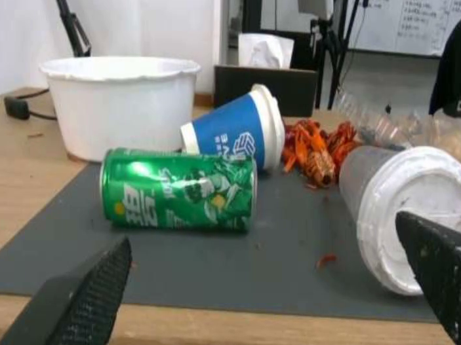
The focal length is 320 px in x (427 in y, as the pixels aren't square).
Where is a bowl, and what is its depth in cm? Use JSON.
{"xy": [113, 101], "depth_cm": 38.9}
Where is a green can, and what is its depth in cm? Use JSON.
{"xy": [150, 189], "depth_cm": 28.5}
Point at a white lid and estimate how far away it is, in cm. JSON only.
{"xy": [421, 181], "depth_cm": 22.2}
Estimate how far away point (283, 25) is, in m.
2.512
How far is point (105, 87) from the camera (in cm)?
37.9
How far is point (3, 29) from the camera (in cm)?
76.3
